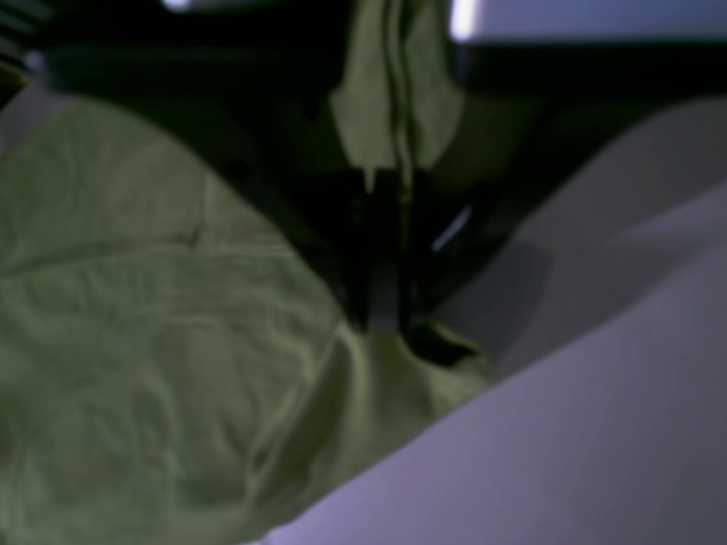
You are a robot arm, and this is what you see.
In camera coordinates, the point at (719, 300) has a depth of 114 millimetres.
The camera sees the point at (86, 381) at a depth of 251 millimetres.
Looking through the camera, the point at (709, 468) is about 112 millimetres away.
